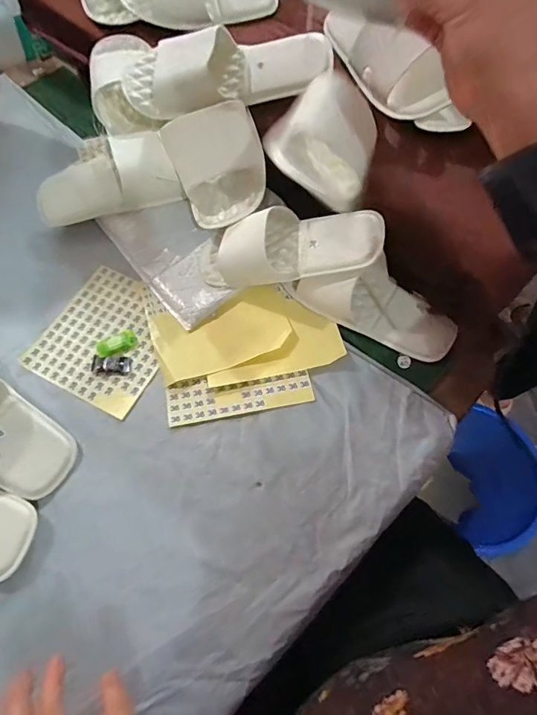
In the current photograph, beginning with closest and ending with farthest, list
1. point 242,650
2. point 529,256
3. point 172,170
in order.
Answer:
point 529,256 < point 242,650 < point 172,170

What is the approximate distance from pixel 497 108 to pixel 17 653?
1.925ft

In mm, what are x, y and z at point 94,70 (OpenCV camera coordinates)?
(-250, -413, 609)

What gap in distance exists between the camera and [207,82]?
1.698ft

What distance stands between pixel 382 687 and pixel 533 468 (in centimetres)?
79.0

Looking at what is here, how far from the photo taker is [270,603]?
40.6 cm

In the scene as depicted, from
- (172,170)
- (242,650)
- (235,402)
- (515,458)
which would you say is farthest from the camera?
(515,458)

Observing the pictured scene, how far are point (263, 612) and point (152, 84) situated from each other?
2.070 ft

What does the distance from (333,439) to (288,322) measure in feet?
0.505

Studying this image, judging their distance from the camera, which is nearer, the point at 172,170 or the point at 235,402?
the point at 235,402

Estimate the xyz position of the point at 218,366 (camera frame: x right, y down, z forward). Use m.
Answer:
(-0.061, 0.010, 0.510)

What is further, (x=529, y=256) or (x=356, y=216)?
(x=356, y=216)

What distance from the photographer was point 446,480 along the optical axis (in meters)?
1.033

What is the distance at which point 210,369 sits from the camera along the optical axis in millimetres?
508

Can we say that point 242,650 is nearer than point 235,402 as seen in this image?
Yes

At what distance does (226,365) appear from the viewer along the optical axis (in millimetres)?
510

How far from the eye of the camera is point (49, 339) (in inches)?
21.13

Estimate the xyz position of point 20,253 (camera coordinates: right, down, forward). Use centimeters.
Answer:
(-36.3, -15.2, 61.9)

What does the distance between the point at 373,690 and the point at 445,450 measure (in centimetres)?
24.9

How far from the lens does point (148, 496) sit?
44.9cm

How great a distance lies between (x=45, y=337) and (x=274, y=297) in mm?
296

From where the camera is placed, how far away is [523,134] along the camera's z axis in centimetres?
26.7

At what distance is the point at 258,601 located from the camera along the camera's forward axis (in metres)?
0.405
